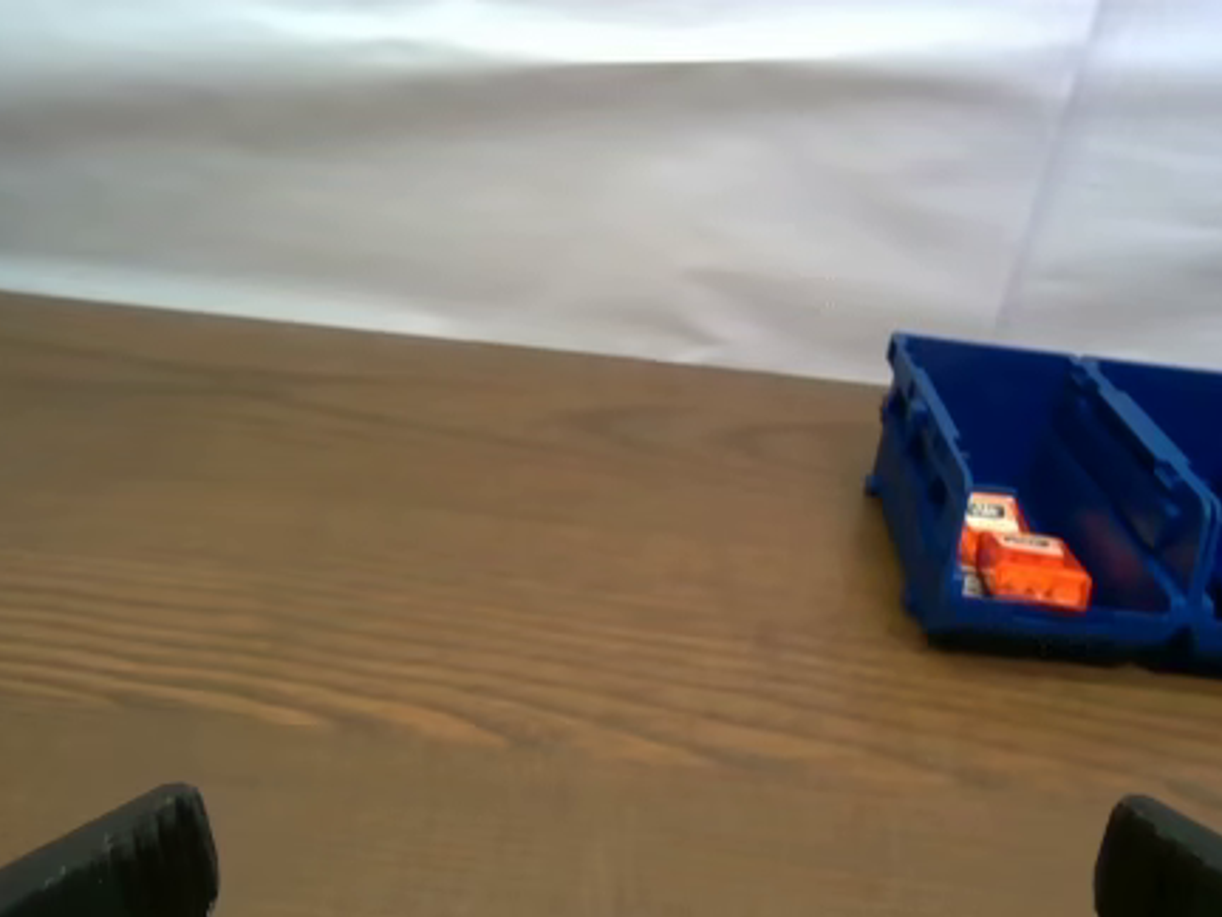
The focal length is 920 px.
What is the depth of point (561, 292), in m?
0.60
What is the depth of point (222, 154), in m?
0.57
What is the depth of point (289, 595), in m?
0.38
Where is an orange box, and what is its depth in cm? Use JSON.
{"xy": [1031, 567], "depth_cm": 37.3}
